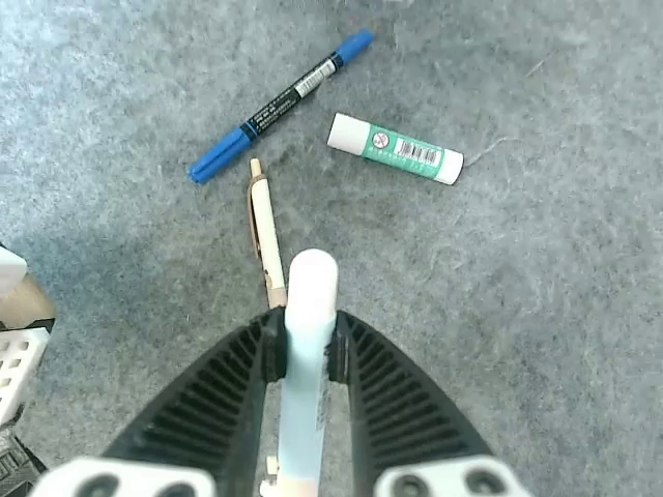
Distance between the green-and-white glue stick seen at x=396, y=148 and the beige pen seen at x=266, y=230 please
Report lengths in centimeters.
=> 9.0 cm
Distance between the pale blue pen seen at x=309, y=311 and the blue marker seen at x=280, y=104 please
Report lengths in centimeters.
=> 18.8 cm
Distance between point x=353, y=32 and point x=254, y=331 please
Report lengths in centimeters.
=> 23.7 cm
Distance between point x=231, y=301 and point x=55, y=172 please
Report lengths in centimeters.
=> 12.7 cm
